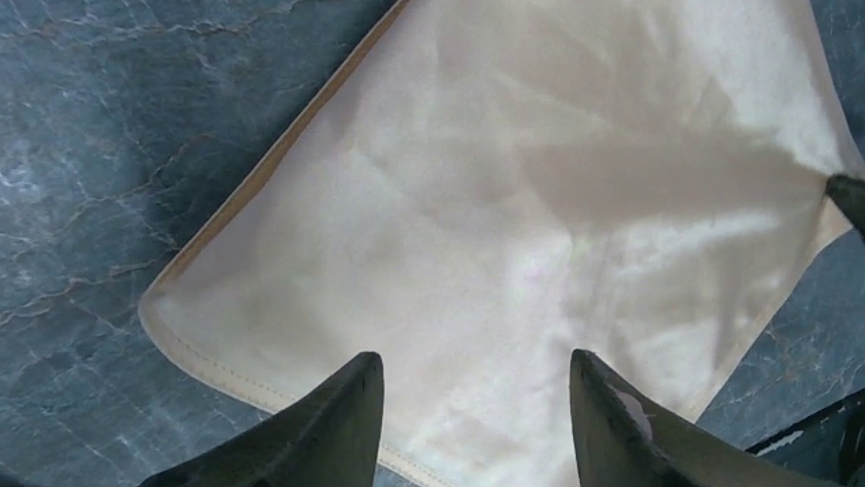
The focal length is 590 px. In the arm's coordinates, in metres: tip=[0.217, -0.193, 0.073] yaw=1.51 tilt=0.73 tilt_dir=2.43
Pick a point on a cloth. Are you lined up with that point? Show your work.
Cloth: at (534, 193)
Where the gripper would land if lowered straight down: (384, 290)
Offset right in the picture ≈ 0.059 m
Offset up in the picture ≈ 0.029 m
Picture right, in the arm's axes = (cos(yaw), sin(yaw)) = (cos(1.51), sin(1.51)) = (0.061, 0.998)
Picture up, in the arm's axes = (-sin(yaw), cos(yaw)) = (-0.998, 0.061)
Move = offset right * picture right + offset up * picture up = 0.059 * (0.061, 0.998) + 0.029 * (-0.998, 0.061) = (-0.025, 0.061) m
Goal = tip + move = (0.217, -0.193) + (-0.025, 0.061) = (0.192, -0.132) m
Distance to move = sqrt((-0.025)^2 + 0.061^2) = 0.066 m
Lined up (within 0.02 m)? 0.066 >= 0.02, so no
